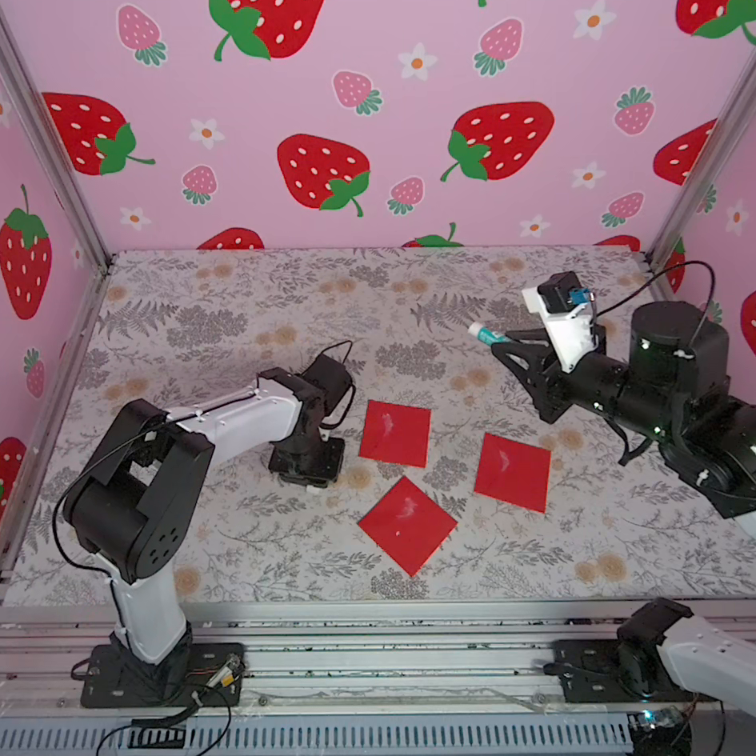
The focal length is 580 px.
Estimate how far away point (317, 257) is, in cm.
124.5
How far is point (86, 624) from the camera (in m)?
0.820
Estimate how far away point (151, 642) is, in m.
0.614
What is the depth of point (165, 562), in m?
0.513
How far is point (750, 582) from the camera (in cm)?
83.1
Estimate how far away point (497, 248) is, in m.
1.257
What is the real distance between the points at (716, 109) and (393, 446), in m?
0.812
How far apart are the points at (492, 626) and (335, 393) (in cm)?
39.6
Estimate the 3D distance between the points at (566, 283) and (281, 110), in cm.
65.9
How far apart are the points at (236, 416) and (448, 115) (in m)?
0.702
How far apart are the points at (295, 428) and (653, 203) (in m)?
0.902
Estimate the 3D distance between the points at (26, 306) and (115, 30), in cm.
47.7
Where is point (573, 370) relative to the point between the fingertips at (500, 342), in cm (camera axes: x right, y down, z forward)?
4.7, 2.3, -9.5
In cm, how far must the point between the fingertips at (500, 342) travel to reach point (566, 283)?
13.7
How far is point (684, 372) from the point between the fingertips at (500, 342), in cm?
22.0
